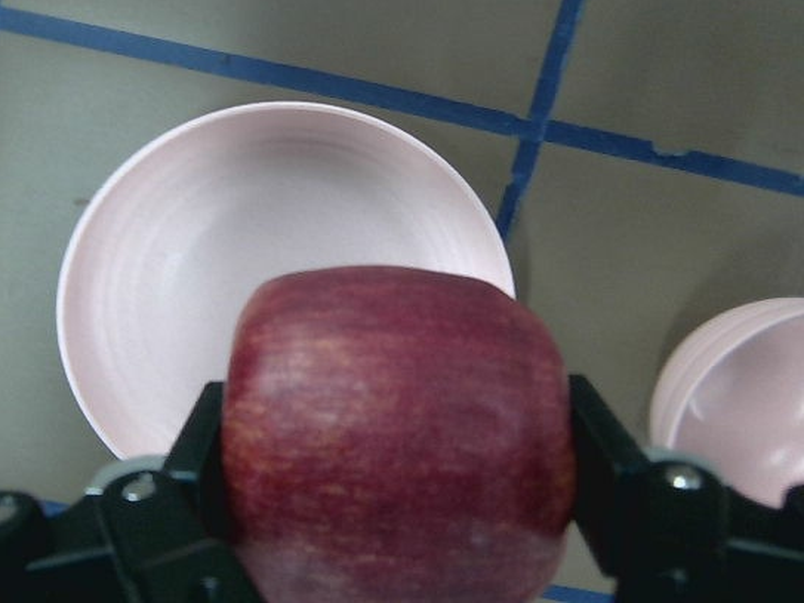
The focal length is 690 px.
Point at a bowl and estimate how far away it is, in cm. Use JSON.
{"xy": [252, 194], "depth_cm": 30.8}
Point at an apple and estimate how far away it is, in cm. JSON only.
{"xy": [397, 448], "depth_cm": 11.8}
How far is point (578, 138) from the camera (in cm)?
30.9
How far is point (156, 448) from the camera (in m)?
0.324
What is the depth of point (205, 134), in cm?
28.2
